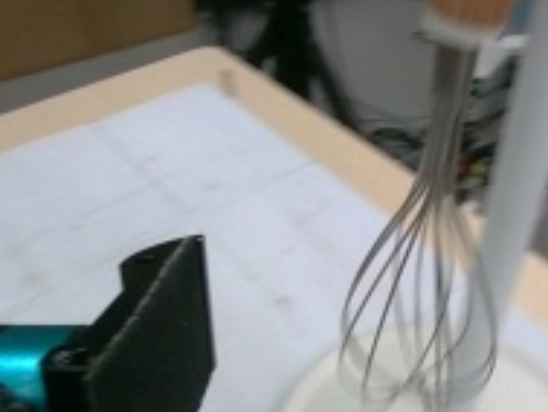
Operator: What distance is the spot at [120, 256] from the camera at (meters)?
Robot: Approximately 0.5 metres.
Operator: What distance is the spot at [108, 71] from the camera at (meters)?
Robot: Approximately 2.1 metres.
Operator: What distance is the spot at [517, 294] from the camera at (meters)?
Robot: Approximately 0.5 metres.
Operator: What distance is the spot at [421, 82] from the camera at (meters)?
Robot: Approximately 2.1 metres.
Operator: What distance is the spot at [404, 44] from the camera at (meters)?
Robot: Approximately 2.3 metres.
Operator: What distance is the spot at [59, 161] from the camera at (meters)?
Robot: Approximately 0.6 metres.
